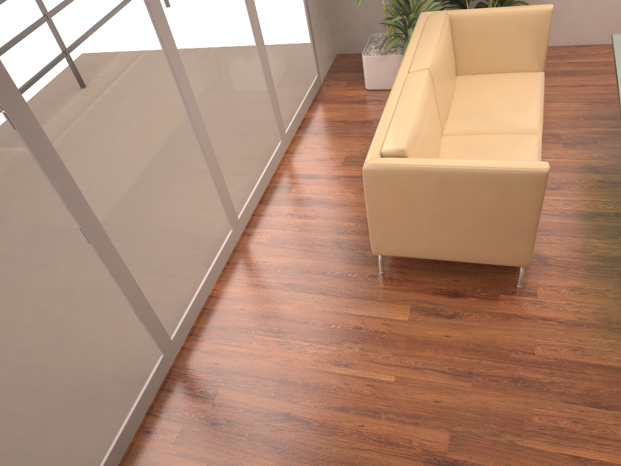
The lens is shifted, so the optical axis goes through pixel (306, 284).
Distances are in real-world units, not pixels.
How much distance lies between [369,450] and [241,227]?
1816mm

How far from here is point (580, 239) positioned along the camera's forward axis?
3134 mm

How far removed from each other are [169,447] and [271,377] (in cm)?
62

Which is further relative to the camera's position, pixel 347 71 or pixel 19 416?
pixel 347 71

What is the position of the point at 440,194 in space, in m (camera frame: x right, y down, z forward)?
(0.66, -0.45, 2.65)

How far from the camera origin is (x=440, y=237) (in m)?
2.87

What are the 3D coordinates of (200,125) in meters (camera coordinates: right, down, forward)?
(-0.61, -0.91, 3.06)

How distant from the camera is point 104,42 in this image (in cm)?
229

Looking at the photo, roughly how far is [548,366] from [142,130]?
2289 millimetres

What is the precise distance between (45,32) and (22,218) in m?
0.70

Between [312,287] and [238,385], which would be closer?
[238,385]

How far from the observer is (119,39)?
2.38 m

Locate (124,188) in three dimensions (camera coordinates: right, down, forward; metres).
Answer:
(-0.85, -0.45, 2.51)

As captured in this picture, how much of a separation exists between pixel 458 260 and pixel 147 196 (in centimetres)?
169

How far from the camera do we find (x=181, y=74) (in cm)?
283

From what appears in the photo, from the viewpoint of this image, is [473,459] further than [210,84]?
No

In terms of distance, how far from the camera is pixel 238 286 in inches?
133

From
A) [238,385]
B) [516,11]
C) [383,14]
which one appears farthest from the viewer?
[383,14]

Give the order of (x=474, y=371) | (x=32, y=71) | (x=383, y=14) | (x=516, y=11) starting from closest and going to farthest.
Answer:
(x=32, y=71), (x=474, y=371), (x=516, y=11), (x=383, y=14)

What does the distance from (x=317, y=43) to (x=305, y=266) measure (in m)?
2.44

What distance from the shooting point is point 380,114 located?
442 cm

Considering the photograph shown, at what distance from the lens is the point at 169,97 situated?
2768 mm

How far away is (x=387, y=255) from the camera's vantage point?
3.09m
